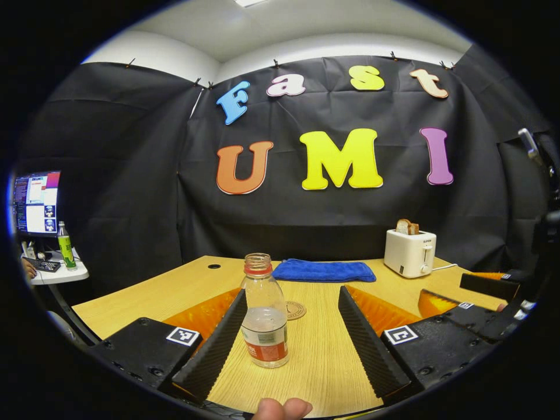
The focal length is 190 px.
farther from viewpoint the white toaster at <409, 252> vs the folded blue towel at <324, 270> ... the folded blue towel
the round coaster at <293, 310> distance from viewpoint ... 36 centimetres
pixel <193, 207> to pixel <412, 224> depth separation ... 42 centimetres
camera depth of pixel <427, 210> ... 57 centimetres
pixel <441, 216> camera depth ... 55 centimetres
